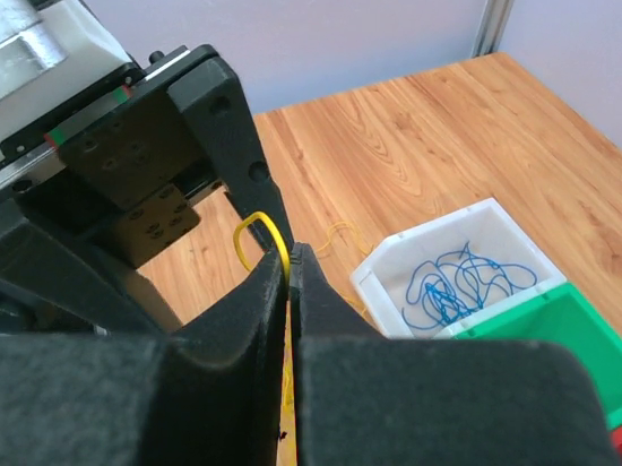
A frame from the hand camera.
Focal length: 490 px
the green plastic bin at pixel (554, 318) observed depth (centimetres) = 49.3
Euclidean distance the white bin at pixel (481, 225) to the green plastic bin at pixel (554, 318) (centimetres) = 12.2
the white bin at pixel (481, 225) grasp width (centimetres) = 11.8
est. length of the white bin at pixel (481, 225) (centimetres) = 18.5
